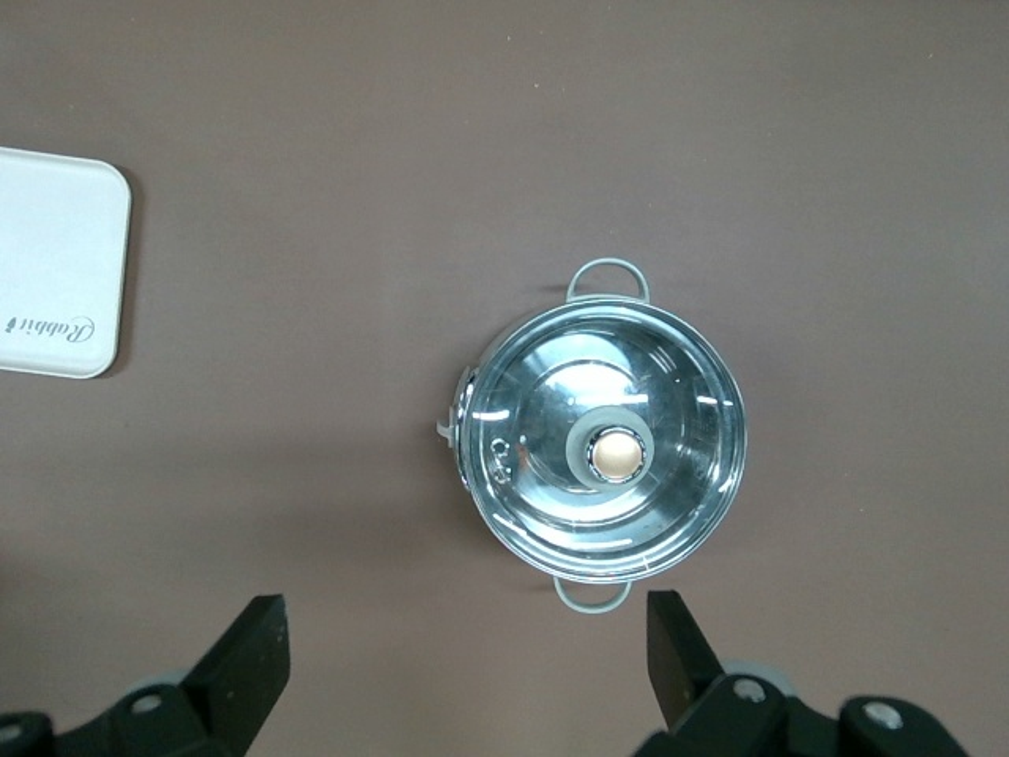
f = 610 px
Question: Tell me if the lidded pot at [603, 454] is wider than 6 in.
Options: Yes | No
Answer: Yes

Question: From the camera, how far is the lidded pot at [603, 454]?
Options: 38 in | 18 in | 77 in | 158 in
Answer: 18 in

